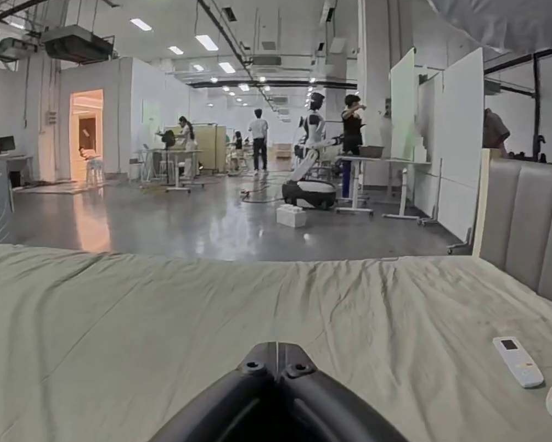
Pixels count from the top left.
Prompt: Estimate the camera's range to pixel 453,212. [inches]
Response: The depth is 108.8 inches.

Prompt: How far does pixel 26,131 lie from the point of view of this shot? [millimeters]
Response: Around 5669 millimeters.

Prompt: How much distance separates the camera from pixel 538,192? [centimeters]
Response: Depth: 64.5 centimeters.

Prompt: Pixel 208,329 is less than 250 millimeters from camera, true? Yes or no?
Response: No.

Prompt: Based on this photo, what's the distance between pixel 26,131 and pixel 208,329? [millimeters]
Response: Around 8063 millimeters, point to point.

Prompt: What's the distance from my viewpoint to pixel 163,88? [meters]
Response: That's 7.207 meters.

